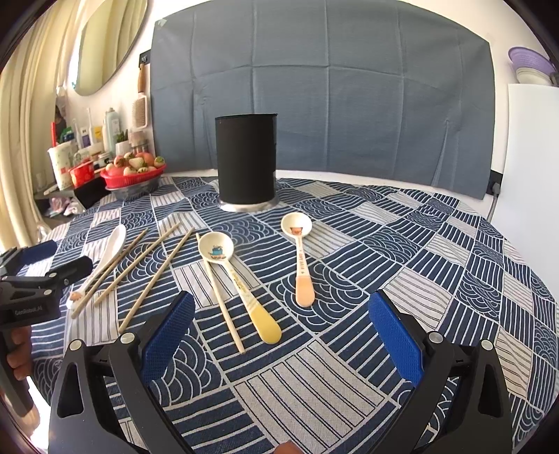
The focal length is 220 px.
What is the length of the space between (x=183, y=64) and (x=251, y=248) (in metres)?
0.65

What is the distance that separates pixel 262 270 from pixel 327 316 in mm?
87

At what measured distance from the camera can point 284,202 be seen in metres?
0.40

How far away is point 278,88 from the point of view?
485mm

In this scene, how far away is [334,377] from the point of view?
0.398 feet

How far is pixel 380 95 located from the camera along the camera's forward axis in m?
0.44

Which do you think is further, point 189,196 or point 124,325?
point 189,196

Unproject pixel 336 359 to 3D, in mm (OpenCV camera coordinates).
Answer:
(43, 93, 135)

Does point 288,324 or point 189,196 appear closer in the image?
point 288,324

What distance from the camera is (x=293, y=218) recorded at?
0.998 ft

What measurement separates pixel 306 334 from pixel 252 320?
44mm

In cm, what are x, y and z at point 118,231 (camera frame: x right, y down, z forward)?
(-22.5, -0.1, 24.2)

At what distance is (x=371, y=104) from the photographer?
460mm

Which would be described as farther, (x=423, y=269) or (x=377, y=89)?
(x=377, y=89)

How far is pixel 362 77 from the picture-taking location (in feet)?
1.40

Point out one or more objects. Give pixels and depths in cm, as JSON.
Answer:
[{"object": "white spoon", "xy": [105, 257], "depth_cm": 21.6}, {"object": "blue patterned tablecloth", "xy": [419, 265], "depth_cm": 22.7}, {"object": "black cylindrical holder", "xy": [245, 160], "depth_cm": 32.6}, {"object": "orange-handled spoon", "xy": [300, 258], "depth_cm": 22.6}, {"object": "yellow-handled spoon", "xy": [241, 283], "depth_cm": 19.4}, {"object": "grey cloth backdrop", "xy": [321, 90], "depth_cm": 46.9}]

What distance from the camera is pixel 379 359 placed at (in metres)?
0.13

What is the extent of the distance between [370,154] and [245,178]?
0.38m
